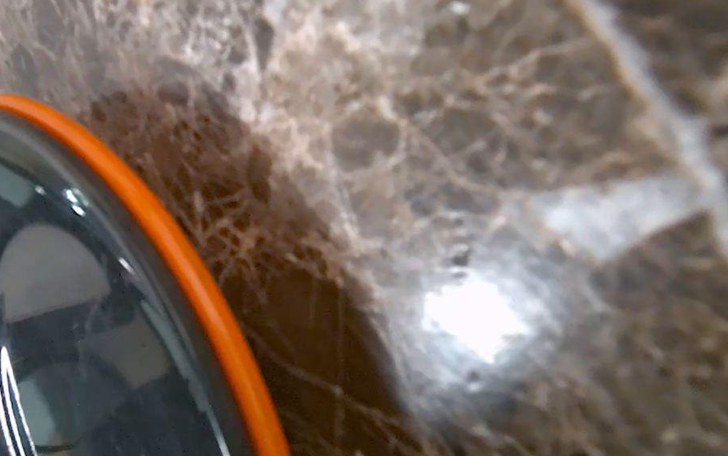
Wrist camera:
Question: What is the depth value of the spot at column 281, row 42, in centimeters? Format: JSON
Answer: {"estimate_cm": 8}

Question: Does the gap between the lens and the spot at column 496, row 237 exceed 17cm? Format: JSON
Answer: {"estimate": false}

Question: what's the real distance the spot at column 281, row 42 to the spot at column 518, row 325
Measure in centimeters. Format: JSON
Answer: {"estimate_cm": 5}

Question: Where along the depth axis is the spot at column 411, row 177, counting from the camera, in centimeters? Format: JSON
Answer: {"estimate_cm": 8}

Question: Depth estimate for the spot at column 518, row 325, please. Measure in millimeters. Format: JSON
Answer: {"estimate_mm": 72}

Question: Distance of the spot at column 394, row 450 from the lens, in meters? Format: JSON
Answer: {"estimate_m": 0.09}

